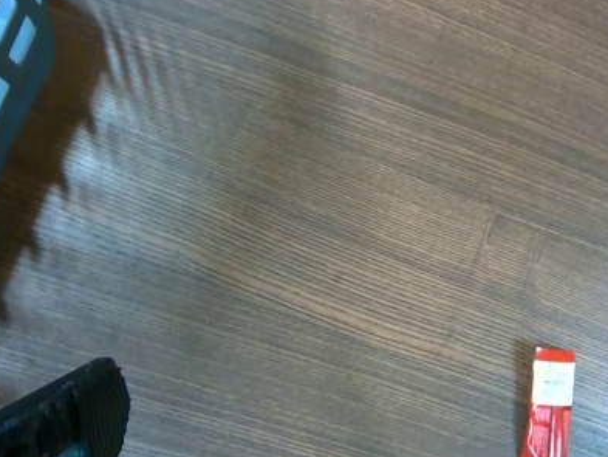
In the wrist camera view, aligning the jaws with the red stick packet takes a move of 10.6 centimeters right and 17.2 centimeters down.
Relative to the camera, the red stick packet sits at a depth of 30.5 centimeters.
